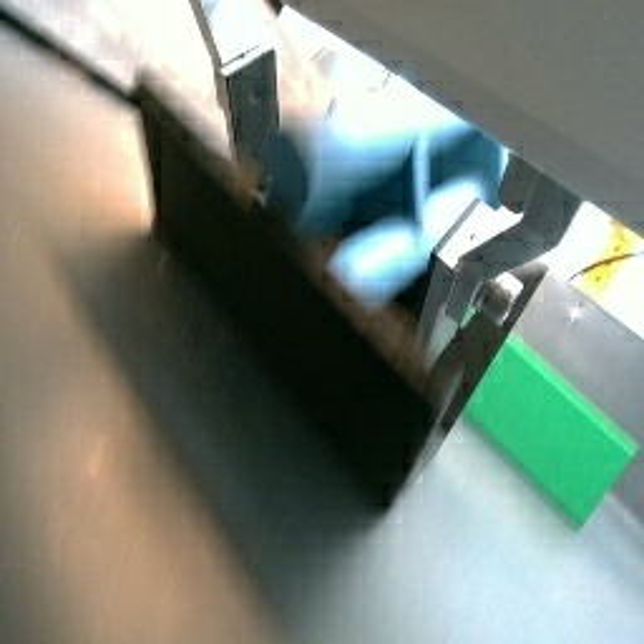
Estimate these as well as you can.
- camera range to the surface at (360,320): 3.5 inches.
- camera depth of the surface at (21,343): 2.9 inches.
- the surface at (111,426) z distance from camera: 2.8 inches.
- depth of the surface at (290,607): 2.7 inches.
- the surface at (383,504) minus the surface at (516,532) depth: -2.3 inches.
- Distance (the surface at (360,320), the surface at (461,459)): 5.2 inches.
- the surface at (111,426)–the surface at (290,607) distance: 1.6 inches.
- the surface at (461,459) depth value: 7.6 inches.
